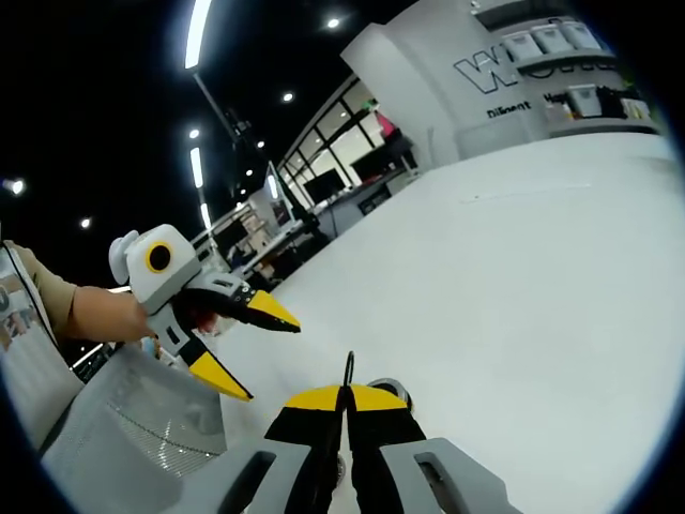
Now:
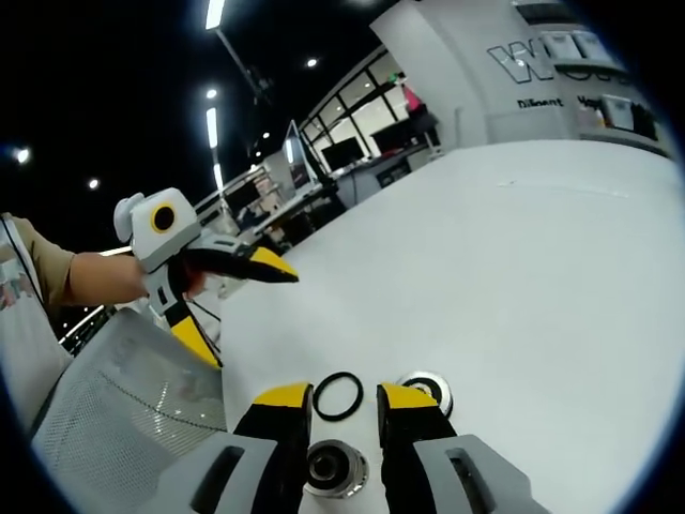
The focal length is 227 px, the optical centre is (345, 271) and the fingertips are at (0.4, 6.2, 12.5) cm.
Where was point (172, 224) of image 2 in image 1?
[169, 263]
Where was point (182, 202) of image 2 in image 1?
[178, 239]
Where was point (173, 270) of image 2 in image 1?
[178, 310]
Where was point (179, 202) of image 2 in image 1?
[174, 239]
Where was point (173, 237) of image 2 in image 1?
[172, 276]
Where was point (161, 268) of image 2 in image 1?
[163, 309]
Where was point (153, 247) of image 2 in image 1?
[152, 289]
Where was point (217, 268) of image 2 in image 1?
[219, 311]
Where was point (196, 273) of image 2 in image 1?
[203, 314]
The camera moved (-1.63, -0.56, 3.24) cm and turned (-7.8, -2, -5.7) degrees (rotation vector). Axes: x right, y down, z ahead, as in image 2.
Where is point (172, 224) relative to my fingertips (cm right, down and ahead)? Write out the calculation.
Match in image 1: (169, 263)
Lens distortion: too large to triangulate
Estimated depth ≈ 16.8 cm
Right of the camera ≈ -16.6 cm
Down from the camera ≈ -4.5 cm
From the fingertips = (right, down, depth) - fingertips = (-16.6, -4.5, 16.8) - (0.4, 6.2, 12.5) = (-17.0, -10.7, 4.3) cm
Is that point where the fingertips would close? no
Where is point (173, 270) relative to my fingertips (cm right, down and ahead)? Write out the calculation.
Match in image 1: (178, 310)
Lens distortion: too large to triangulate
Estimated depth ≈ 18.5 cm
Right of the camera ≈ -17.7 cm
Down from the camera ≈ -0.1 cm
From the fingertips = (right, down, depth) - fingertips = (-17.7, -0.1, 18.5) - (0.4, 6.2, 12.5) = (-18.1, -6.3, 6.0) cm
Is that point where the fingertips would close? no
